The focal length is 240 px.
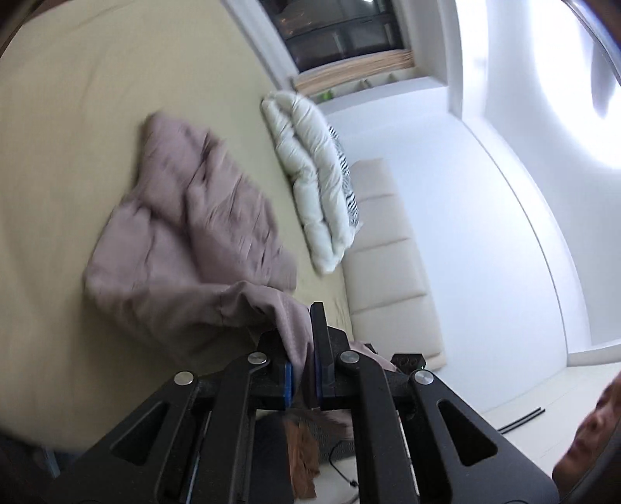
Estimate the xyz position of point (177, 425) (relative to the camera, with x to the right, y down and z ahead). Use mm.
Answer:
(-38, 51, 50)

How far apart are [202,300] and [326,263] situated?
91.4 cm

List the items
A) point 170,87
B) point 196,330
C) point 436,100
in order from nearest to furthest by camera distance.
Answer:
point 196,330 < point 170,87 < point 436,100

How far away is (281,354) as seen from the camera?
88 mm

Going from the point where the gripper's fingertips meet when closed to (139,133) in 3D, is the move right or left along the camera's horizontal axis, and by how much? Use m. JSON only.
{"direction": "left", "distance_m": 0.260}

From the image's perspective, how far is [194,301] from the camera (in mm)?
114

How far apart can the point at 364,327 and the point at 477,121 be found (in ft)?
9.64

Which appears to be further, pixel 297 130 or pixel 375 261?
pixel 375 261

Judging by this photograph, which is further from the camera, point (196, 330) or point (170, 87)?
point (170, 87)

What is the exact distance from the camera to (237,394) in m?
0.06

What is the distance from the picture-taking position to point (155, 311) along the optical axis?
0.12m

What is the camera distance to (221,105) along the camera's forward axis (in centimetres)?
58.4

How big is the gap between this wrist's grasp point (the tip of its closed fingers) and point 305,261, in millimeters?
834

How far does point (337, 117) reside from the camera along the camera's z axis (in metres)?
2.44

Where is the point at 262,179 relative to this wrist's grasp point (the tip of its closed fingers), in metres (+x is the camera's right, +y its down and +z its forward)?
(-0.145, -0.288, 0.637)

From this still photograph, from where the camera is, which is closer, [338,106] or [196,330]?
[196,330]

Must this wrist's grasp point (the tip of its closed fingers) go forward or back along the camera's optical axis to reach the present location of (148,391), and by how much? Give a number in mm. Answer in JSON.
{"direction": "forward", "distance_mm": 71}

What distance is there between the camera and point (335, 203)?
100.6cm

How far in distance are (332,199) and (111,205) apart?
0.89m

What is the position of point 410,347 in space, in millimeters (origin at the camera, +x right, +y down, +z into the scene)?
(808, 716, 1610)

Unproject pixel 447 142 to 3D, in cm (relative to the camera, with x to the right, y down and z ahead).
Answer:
(167.0, -132.4, 222.6)

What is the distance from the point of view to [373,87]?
8.067 feet

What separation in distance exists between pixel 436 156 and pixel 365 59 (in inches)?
63.06

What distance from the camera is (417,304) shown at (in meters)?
1.69

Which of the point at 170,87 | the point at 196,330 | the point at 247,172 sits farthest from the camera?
the point at 247,172

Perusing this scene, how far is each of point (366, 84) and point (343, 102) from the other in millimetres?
551

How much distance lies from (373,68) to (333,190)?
8.696 ft
